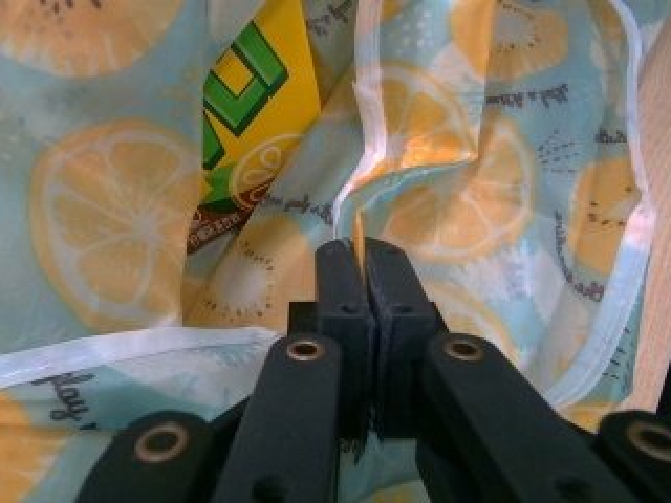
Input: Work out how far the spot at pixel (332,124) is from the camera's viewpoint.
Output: Estimated at 139 mm.
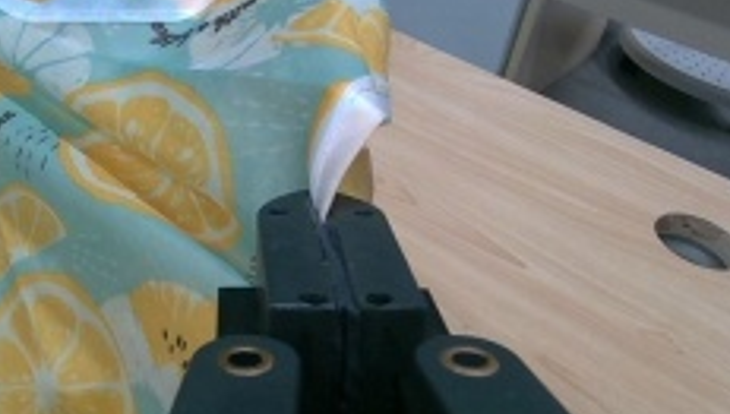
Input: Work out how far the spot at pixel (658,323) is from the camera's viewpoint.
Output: Estimated at 377 mm.
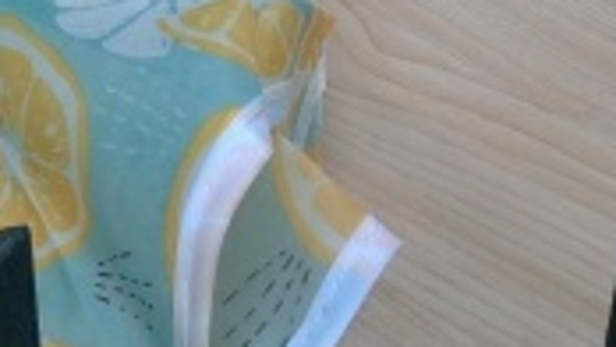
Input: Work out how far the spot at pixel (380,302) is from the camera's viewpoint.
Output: Estimated at 198 mm.
